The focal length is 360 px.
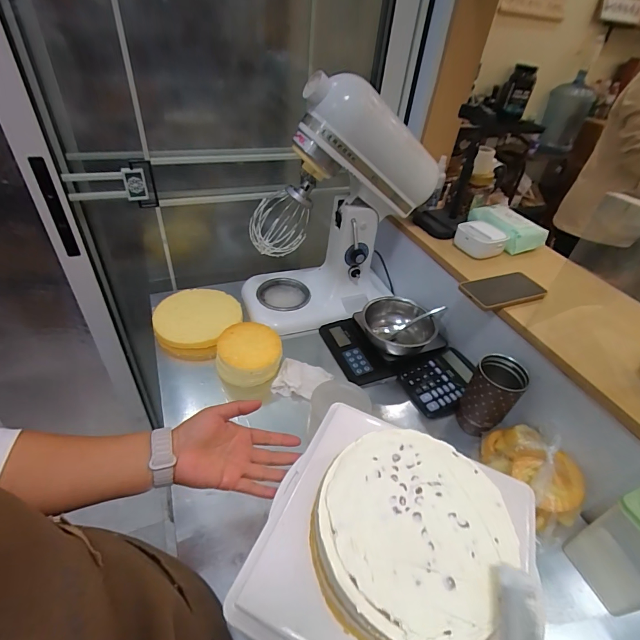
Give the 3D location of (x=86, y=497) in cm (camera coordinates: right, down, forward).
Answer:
(-23.9, 18.2, 37.0)

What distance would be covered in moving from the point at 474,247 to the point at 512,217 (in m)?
0.151

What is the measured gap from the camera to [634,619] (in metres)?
0.571

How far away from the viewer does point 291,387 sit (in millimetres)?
709

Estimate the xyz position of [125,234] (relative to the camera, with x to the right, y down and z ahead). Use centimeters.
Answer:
(-76.0, -33.6, 141.8)

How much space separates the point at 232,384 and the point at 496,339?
0.524 meters

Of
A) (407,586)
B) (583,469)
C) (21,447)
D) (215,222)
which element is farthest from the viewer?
(215,222)

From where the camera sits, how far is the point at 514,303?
0.667 m

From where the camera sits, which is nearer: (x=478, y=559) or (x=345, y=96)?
(x=478, y=559)

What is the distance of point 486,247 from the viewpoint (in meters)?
0.772

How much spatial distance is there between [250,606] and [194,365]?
0.514 m

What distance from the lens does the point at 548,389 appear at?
612 millimetres

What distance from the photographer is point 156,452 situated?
0.406 m

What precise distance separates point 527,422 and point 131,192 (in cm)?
93.3

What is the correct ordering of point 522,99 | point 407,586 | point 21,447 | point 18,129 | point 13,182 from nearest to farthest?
1. point 407,586
2. point 21,447
3. point 18,129
4. point 13,182
5. point 522,99

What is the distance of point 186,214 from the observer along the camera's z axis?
3.992ft

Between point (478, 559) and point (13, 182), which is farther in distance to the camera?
point (13, 182)

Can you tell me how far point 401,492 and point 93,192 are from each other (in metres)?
0.849

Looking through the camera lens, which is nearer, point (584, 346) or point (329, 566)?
point (329, 566)

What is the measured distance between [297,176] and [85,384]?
0.990 m

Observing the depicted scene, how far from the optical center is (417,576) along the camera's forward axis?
0.309m

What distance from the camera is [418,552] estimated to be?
32.2 centimetres

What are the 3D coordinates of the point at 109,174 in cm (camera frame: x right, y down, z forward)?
(-45.2, -31.1, 77.8)
